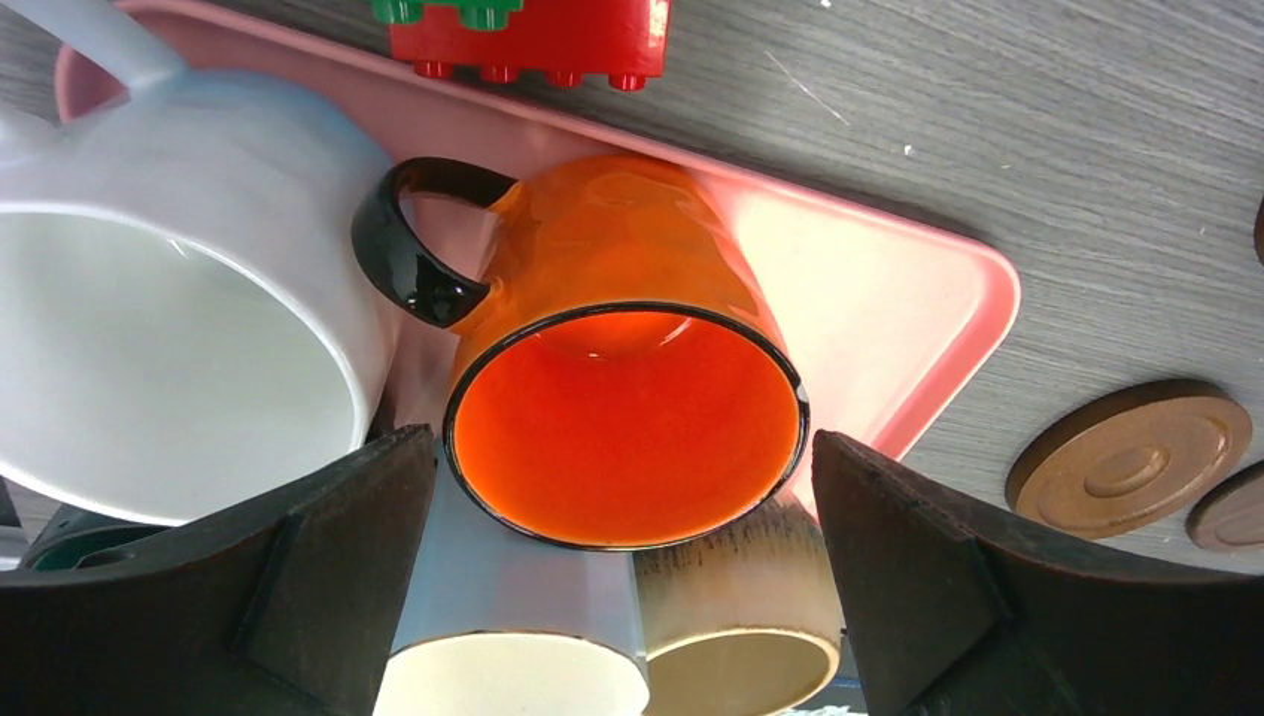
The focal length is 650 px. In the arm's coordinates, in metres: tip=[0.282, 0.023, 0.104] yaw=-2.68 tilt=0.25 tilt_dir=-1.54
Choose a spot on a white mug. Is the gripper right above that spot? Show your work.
White mug: at (198, 327)
Going straight down, the gripper lands at: (596, 256)
Offset right in the picture ≈ -0.120 m
Offset up in the picture ≈ -0.003 m
Picture right, in the arm's axes = (cos(yaw), sin(yaw)) = (cos(-2.68), sin(-2.68)) = (-0.895, -0.445)
Picture up, in the arm's axes = (-sin(yaw), cos(yaw)) = (0.445, -0.895)
Move = offset right * picture right + offset up * picture up = -0.120 * (-0.895, -0.445) + (-0.003) * (0.445, -0.895) = (0.106, 0.056) m
Target = tip + move = (0.282, 0.023) + (0.106, 0.056) = (0.388, 0.079) m
Distance to move = sqrt(0.106^2 + 0.056^2) = 0.120 m
Lined up (within 0.02 m)? 0.120 >= 0.02, so no
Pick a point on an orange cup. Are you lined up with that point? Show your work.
Orange cup: at (625, 418)
Going straight down, the gripper lands at: (596, 256)
Offset right in the picture ≈ 0.006 m
Offset up in the picture ≈ -0.039 m
Picture right, in the arm's axes = (cos(yaw), sin(yaw)) = (cos(-2.68), sin(-2.68)) = (-0.895, -0.445)
Picture up, in the arm's axes = (-sin(yaw), cos(yaw)) = (0.445, -0.895)
Move = offset right * picture right + offset up * picture up = 0.006 * (-0.895, -0.445) + (-0.039) * (0.445, -0.895) = (-0.023, 0.032) m
Target = tip + move = (0.282, 0.023) + (-0.023, 0.032) = (0.259, 0.055) m
Distance to move = sqrt((-0.023)^2 + 0.032^2) = 0.039 m
Lined up (within 0.02 m)? 0.039 >= 0.02, so no
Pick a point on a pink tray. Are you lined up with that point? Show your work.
Pink tray: at (893, 297)
Going straight down, the gripper lands at: (596, 256)
Offset right in the picture ≈ 0.112 m
Offset up in the picture ≈ -0.022 m
Picture right, in the arm's axes = (cos(yaw), sin(yaw)) = (cos(-2.68), sin(-2.68)) = (-0.895, -0.445)
Picture up, in the arm's axes = (-sin(yaw), cos(yaw)) = (0.445, -0.895)
Move = offset right * picture right + offset up * picture up = 0.112 * (-0.895, -0.445) + (-0.022) * (0.445, -0.895) = (-0.110, -0.030) m
Target = tip + move = (0.282, 0.023) + (-0.110, -0.030) = (0.172, -0.007) m
Distance to move = sqrt((-0.110)^2 + (-0.030)^2) = 0.114 m
Lined up (within 0.02 m)? 0.114 >= 0.02, so no
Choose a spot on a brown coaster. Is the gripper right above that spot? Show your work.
Brown coaster: at (1135, 455)
Going straight down, the gripper lands at: (596, 256)
Offset right in the picture ≈ 0.262 m
Offset up in the picture ≈ -0.120 m
Picture right, in the arm's axes = (cos(yaw), sin(yaw)) = (cos(-2.68), sin(-2.68)) = (-0.895, -0.445)
Picture up, in the arm's axes = (-sin(yaw), cos(yaw)) = (0.445, -0.895)
Move = offset right * picture right + offset up * picture up = 0.262 * (-0.895, -0.445) + (-0.120) * (0.445, -0.895) = (-0.288, -0.009) m
Target = tip + move = (0.282, 0.023) + (-0.288, -0.009) = (-0.006, 0.014) m
Distance to move = sqrt((-0.288)^2 + (-0.009)^2) = 0.288 m
Lined up (within 0.02 m)? 0.288 >= 0.02, so no
